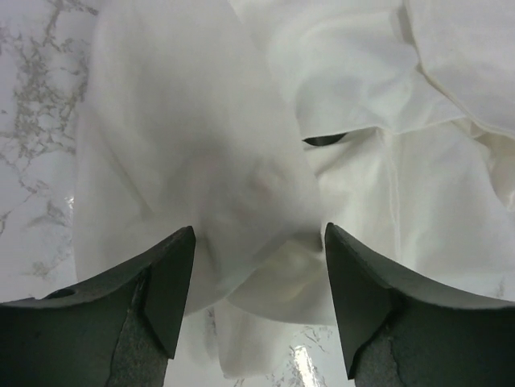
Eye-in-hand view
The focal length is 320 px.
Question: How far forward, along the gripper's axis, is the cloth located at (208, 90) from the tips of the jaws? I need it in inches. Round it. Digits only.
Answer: 2

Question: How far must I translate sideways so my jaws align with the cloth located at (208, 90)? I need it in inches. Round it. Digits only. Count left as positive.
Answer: 1

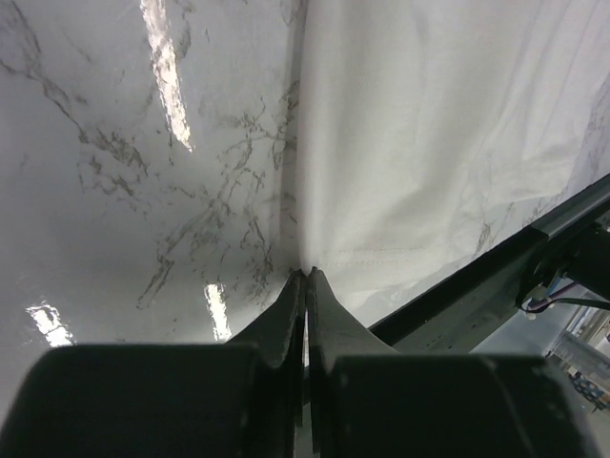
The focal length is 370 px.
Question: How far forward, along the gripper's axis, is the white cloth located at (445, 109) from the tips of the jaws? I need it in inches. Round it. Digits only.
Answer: 2

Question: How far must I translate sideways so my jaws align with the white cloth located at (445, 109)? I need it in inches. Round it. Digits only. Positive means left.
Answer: -2

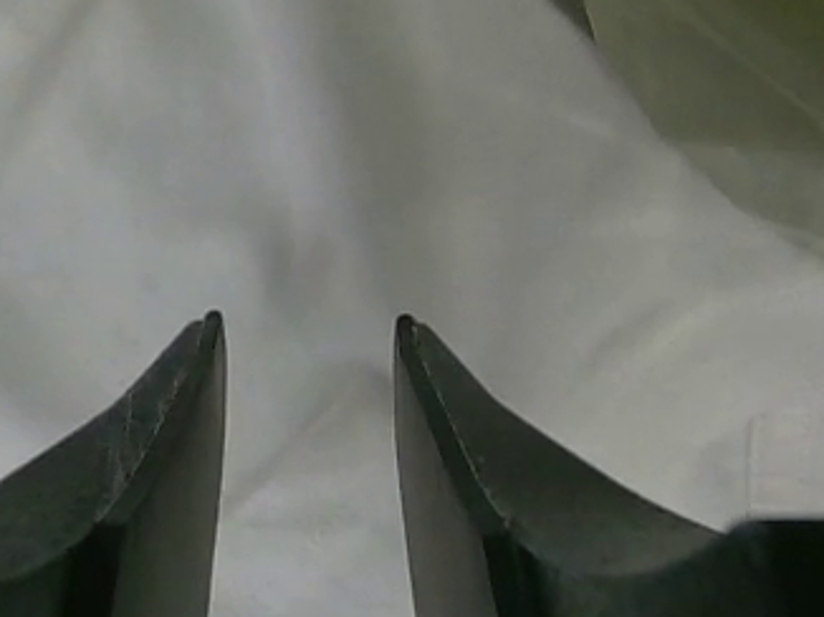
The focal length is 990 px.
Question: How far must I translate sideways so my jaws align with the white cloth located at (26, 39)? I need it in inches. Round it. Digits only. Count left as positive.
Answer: 2

